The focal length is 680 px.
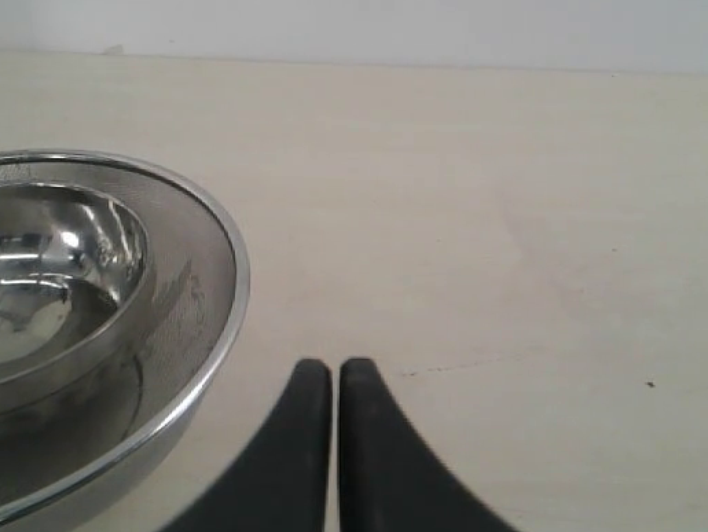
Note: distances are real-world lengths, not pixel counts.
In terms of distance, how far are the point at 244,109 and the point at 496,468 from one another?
0.376 meters

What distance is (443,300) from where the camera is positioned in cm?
37.6

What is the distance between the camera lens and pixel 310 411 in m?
0.096

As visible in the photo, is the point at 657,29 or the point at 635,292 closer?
the point at 635,292

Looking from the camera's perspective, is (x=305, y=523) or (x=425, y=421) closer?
(x=305, y=523)

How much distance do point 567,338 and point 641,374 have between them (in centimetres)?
3.8

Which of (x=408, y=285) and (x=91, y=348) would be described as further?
(x=408, y=285)

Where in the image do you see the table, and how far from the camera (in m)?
(528, 197), 0.462 m

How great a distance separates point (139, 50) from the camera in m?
0.640

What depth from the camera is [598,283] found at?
39.1cm

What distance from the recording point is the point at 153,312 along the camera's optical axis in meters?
0.314

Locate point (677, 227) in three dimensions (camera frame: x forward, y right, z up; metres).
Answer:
(0.439, 0.207, 0.025)

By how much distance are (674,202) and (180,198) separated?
1.077ft

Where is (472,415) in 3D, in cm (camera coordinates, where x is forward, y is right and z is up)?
(31.4, 5.4, -6.8)

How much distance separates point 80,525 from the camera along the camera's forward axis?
0.266m

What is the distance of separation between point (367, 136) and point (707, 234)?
0.245 m

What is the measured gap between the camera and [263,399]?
12.53 inches

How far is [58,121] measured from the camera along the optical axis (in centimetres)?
53.1
